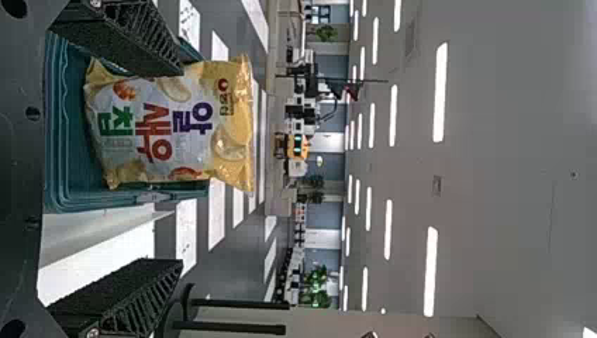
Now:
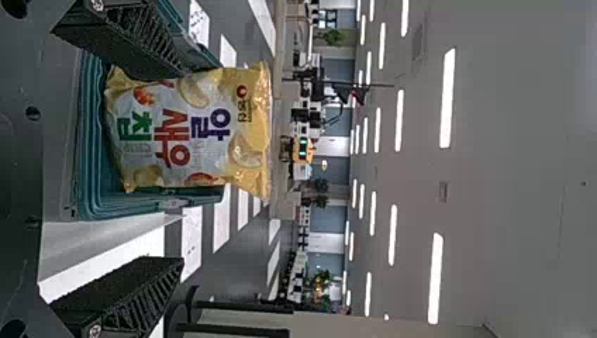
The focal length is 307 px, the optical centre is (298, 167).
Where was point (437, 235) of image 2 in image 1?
[431, 230]
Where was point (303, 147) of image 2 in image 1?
[298, 143]
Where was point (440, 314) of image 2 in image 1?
[435, 307]
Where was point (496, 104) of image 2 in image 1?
[488, 98]
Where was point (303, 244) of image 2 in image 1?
[300, 240]
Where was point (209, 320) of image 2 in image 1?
[205, 317]
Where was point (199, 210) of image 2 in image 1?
[193, 208]
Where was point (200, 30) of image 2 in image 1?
[191, 26]
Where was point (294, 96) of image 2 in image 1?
[288, 92]
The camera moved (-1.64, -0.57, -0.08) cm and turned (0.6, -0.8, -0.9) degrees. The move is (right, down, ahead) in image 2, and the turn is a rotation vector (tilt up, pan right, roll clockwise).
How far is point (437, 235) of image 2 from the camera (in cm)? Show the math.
Match in image 1: (431, 230)
Lens distortion: small
With the camera's turn undone = (431, 230) rotated by (-0.6, 0.8, 0.9) degrees = (435, 236)
Disparity in x = 435 - 437 = -2 px, too small to triangulate
Depth ≈ 407.0 cm
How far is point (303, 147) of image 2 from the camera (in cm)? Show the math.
Match in image 1: (298, 143)
Lens distortion: small
With the camera's turn undone = (298, 143) rotated by (-0.6, 0.8, 0.9) degrees = (303, 146)
Disparity in y = 146 - 147 = -1 px, too small to triangulate
Depth ≈ 710.2 cm
